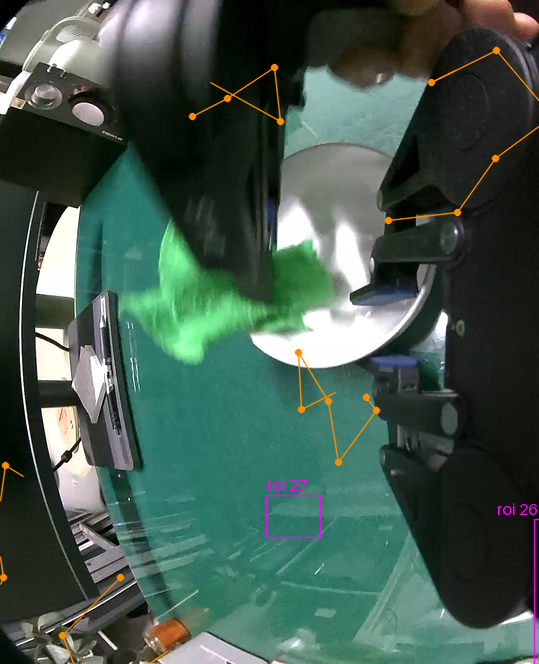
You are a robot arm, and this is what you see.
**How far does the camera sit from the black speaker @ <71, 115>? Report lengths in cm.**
approximately 30.0 centimetres

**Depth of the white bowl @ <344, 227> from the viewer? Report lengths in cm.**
approximately 17.7 centimetres

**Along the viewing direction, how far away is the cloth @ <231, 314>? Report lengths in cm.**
approximately 15.7 centimetres

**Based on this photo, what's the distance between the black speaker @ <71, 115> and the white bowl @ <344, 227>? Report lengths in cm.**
approximately 46.6 centimetres

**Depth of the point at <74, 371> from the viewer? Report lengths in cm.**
approximately 39.0 centimetres

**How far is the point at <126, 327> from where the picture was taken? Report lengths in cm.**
approximately 33.5 centimetres

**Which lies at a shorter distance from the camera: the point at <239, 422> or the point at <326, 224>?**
the point at <326, 224>

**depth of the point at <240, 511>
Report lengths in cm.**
approximately 23.3 centimetres

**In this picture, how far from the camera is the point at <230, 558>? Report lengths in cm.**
approximately 23.8 centimetres

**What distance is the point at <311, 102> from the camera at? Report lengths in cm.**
approximately 21.7 centimetres

